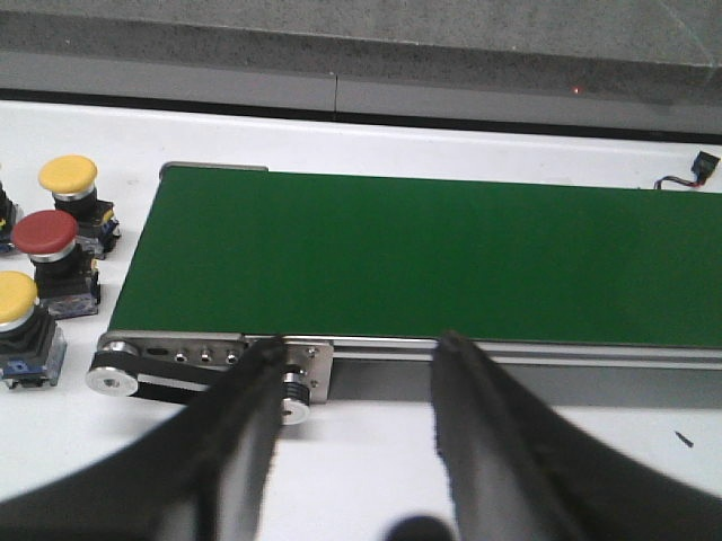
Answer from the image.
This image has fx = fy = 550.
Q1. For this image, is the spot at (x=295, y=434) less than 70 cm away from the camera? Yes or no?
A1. yes

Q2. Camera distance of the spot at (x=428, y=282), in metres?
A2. 0.359 m

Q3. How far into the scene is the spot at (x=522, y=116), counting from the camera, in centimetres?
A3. 60.8 cm

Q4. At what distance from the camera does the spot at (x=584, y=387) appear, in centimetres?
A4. 39.9 cm

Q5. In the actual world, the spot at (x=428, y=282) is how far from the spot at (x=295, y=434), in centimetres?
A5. 12.9 cm

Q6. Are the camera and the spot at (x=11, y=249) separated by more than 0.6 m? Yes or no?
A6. no

